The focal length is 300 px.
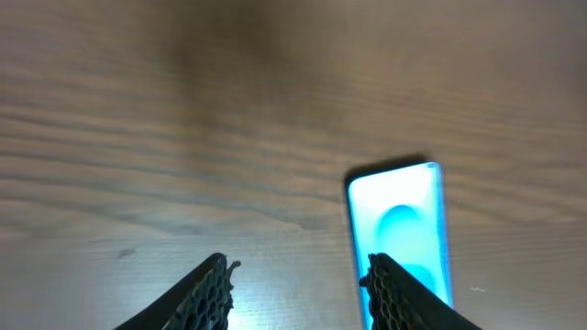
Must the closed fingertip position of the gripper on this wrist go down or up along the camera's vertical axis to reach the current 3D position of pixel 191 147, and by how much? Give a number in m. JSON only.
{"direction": "up", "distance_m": 0.045}

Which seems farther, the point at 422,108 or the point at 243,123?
the point at 422,108

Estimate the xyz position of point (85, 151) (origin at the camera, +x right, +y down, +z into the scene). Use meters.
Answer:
(-0.121, -0.008, 0.169)

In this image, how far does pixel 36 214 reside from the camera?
16.5cm

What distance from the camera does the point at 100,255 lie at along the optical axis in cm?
17.6

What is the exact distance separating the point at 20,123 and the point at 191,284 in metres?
0.16

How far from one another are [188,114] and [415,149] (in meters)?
0.17

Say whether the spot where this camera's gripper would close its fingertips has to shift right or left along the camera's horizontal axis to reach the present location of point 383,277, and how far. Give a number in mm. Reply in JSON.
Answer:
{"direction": "right", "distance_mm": 24}

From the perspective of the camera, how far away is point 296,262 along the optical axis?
21.0cm

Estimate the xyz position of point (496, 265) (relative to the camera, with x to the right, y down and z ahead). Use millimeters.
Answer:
(179, 89, 263)

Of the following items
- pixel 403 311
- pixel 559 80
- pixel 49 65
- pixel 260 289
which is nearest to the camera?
pixel 403 311

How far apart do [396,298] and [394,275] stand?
0.01 meters

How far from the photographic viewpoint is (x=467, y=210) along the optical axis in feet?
0.82

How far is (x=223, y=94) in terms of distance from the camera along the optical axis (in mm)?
188

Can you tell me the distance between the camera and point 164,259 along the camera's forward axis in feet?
0.61

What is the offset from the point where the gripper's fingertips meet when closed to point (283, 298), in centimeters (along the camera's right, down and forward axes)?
(-0.8, 6.0, 11.4)

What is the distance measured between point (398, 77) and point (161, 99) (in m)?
0.17

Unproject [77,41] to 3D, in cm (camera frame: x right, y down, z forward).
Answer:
(-12.2, -6.9, 16.4)

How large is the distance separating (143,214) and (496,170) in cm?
27.6

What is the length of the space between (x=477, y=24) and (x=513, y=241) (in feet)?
0.63

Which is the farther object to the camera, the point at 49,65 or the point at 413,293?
the point at 49,65

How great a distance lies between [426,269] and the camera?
23.0cm

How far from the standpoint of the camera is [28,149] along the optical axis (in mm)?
162

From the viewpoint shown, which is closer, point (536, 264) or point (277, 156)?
point (277, 156)

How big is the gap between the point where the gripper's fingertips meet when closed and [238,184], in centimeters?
10.8

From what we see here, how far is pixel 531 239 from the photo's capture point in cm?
27.2

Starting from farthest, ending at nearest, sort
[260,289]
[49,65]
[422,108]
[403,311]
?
[422,108] > [260,289] > [49,65] > [403,311]
